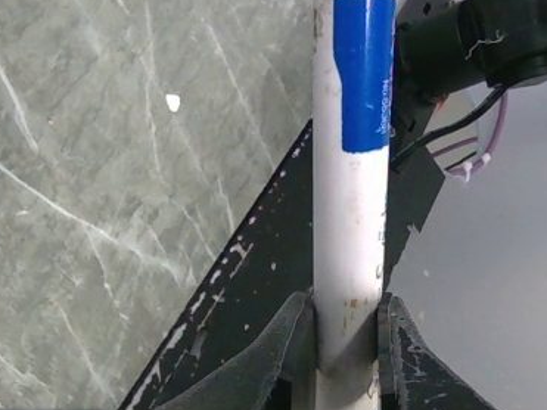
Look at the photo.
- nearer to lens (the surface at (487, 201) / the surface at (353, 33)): the surface at (353, 33)
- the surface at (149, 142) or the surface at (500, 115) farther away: the surface at (500, 115)
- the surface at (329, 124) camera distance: 11.6 centimeters
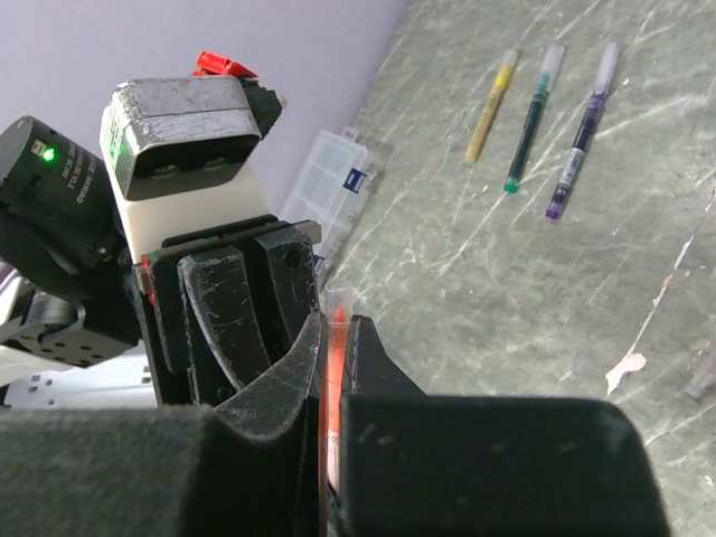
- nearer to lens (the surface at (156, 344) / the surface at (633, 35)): the surface at (156, 344)
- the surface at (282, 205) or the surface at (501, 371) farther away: the surface at (282, 205)
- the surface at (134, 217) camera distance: 17.4 centimeters
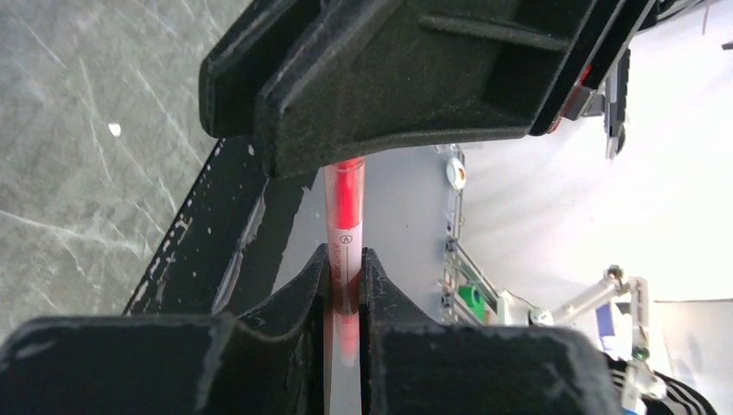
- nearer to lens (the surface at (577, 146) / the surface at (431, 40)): the surface at (431, 40)
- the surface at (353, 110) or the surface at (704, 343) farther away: the surface at (704, 343)
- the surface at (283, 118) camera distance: 5.3 centimeters
